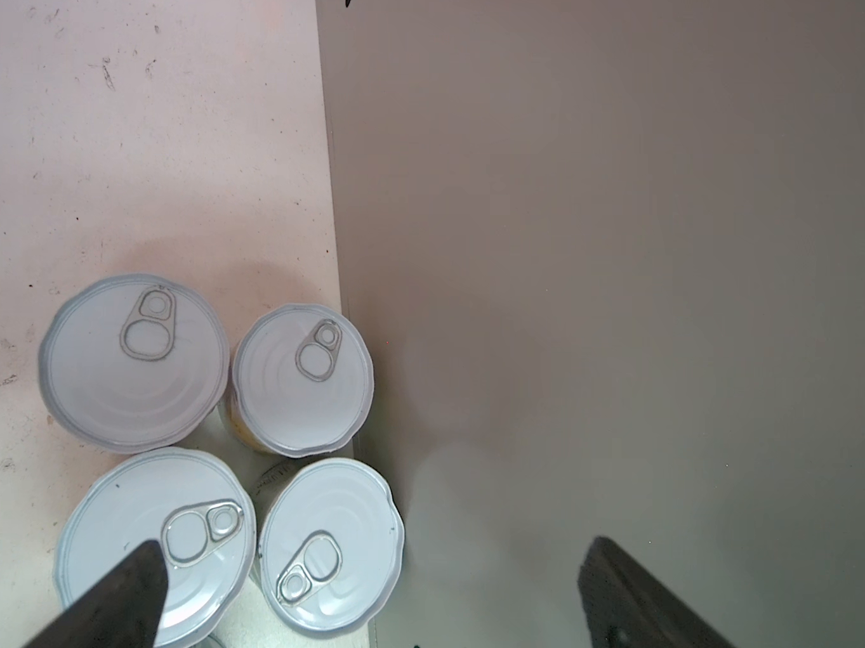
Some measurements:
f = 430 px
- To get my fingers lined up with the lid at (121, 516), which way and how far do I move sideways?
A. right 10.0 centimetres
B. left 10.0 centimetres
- B. left 10.0 centimetres
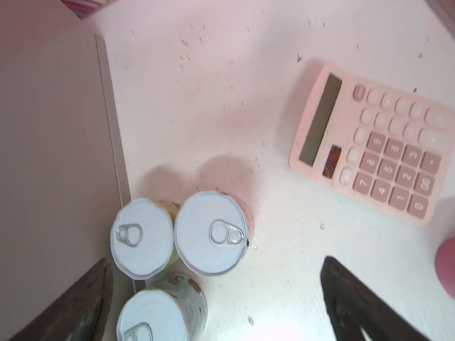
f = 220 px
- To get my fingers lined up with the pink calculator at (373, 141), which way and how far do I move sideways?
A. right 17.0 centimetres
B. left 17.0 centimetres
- A. right 17.0 centimetres
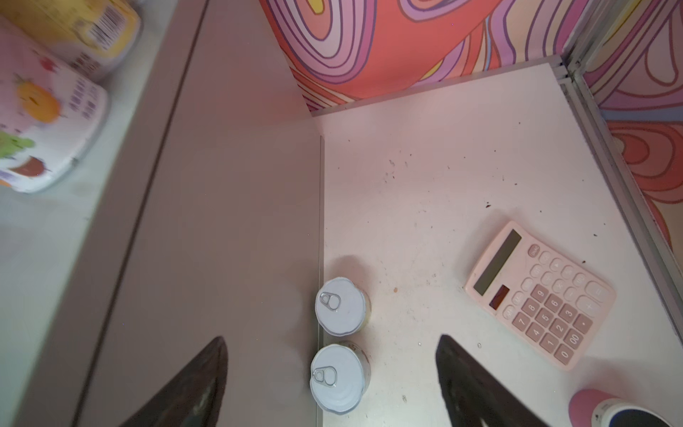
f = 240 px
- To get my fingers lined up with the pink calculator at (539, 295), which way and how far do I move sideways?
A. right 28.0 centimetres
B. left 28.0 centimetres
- A. right 28.0 centimetres
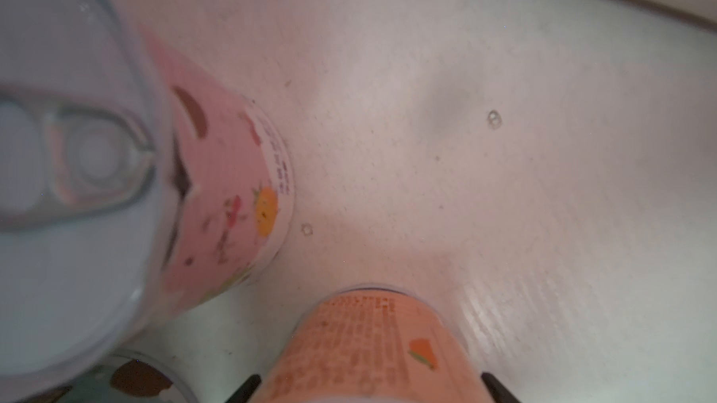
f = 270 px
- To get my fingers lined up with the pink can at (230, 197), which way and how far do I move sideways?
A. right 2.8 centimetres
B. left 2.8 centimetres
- B. left 2.8 centimetres
